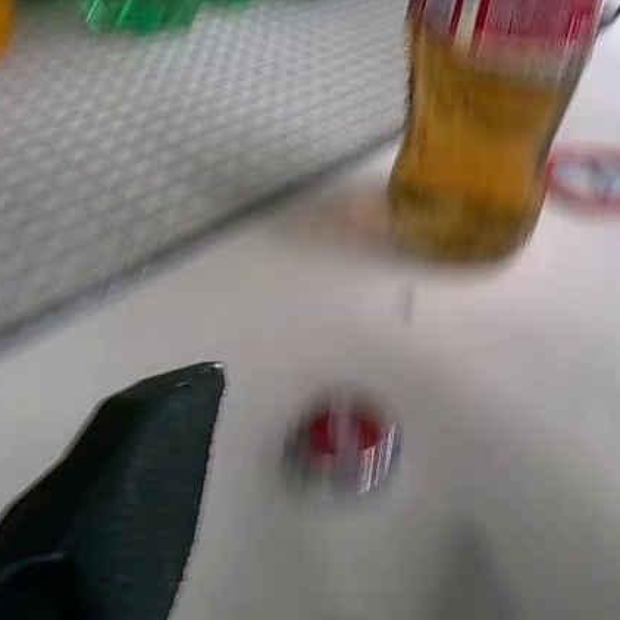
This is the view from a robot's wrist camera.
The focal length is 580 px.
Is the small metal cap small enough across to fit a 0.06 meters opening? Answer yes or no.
yes
